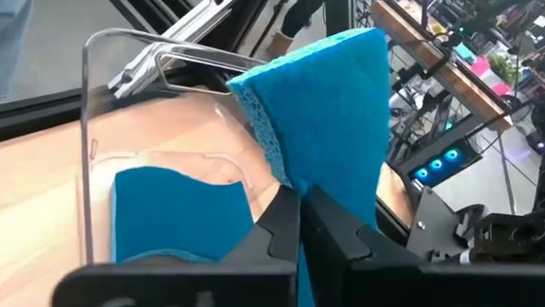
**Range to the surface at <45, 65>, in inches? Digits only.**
47.1

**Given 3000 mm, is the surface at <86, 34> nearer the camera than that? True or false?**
true

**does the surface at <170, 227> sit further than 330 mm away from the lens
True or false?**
false

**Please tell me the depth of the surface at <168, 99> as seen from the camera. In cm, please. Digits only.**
30.9

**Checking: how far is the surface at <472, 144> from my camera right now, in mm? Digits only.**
2129

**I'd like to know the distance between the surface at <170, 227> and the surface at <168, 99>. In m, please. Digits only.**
0.148

